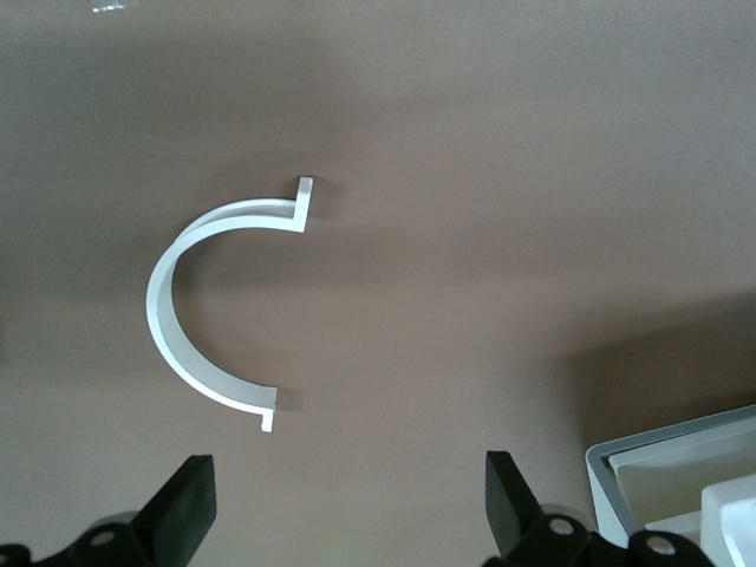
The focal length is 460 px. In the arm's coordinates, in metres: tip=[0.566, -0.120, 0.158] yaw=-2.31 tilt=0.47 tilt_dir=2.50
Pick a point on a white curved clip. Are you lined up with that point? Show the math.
White curved clip: pixel (164, 310)
Spot straight below the gripper: (352, 253)
Offset right in the picture: about -0.127 m
Offset up in the picture: about -0.030 m
Picture right, in the arm's axes = (cos(yaw), sin(yaw)) = (cos(-2.31), sin(-2.31)) = (-0.674, -0.739)
Picture up, in the arm's axes = (-sin(yaw), cos(yaw)) = (0.739, -0.674)
Move = offset right * picture right + offset up * picture up = -0.127 * (-0.674, -0.739) + (-0.030) * (0.739, -0.674) = (0.063, 0.114) m
New position = tip + move = (0.566, -0.120) + (0.063, 0.114) = (0.629, -0.006) m
Length of the move = sqrt(0.063^2 + 0.114^2) = 0.130 m
Lined up (within 0.02 m)? 0.130 >= 0.02, so no
